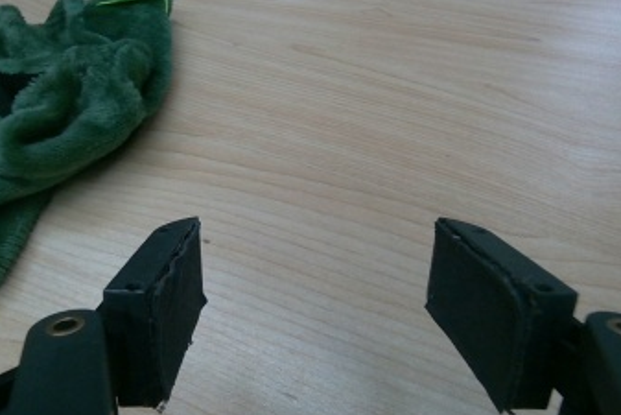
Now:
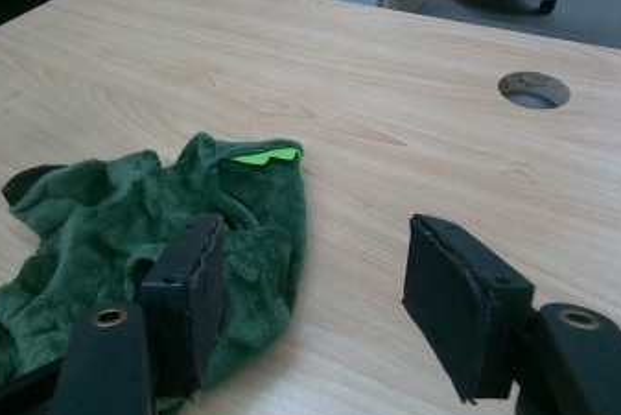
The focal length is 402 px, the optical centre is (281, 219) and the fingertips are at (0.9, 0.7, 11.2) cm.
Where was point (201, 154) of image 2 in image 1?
[68, 7]
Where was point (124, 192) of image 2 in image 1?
out of view
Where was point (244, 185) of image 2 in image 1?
[107, 21]
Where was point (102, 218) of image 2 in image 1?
out of view
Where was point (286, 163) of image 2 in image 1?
[151, 2]
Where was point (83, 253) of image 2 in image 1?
out of view
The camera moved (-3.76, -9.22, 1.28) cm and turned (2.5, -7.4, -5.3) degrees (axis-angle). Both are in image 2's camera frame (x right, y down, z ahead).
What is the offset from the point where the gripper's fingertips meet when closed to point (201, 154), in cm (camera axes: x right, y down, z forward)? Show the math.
In image 1: (68, 7)
Lens distortion: small
With the camera's turn undone = (68, 7) rotated by (-2.5, 7.4, 5.3) degrees = (152, 24)
Shift in y = 24 - 154 = -130 px
Pixels from centre = 24 - 219 = -195 px
Depth = (focal length · move down - pixels from centre · move ahead) / shift = (402 · (-9.22) - (-195) · 1.28) / (-130) = (-3706.44 - (-249.6)) / (-130) = -3456.84 / (-130) = 26.6 cm
Right of the camera = (x - centre x) · depth / focal length = (201 - 281) · 26.6 / 402 = -5.3 cm
Down from the camera = (y - centre y) · depth / focal length = (154 - 219) · 26.6 / 402 = -4.3 cm
From the fingertips = (right, down, depth) - fingertips = (-5.3, -4.3, 26.6) - (0.9, 0.7, 11.2) = (-6.2, -5.0, 15.4) cm
Would the fingertips close on that exact spot? no
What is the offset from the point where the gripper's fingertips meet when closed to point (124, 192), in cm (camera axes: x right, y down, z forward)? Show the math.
In image 1: out of view, so can't triangulate
Depth ≈ 24.1 cm
Right of the camera = (x - centre x) · depth / focal length = (124 - 281) · 24.1 / 402 = -9.4 cm
Down from the camera = (y - centre y) · depth / focal length = (192 - 219) · 24.1 / 402 = -1.6 cm
From the fingertips = (right, down, depth) - fingertips = (-9.4, -1.6, 24.1) - (0.9, 0.7, 11.2) = (-10.3, -2.3, 12.9) cm
Would the fingertips close on that exact spot? no
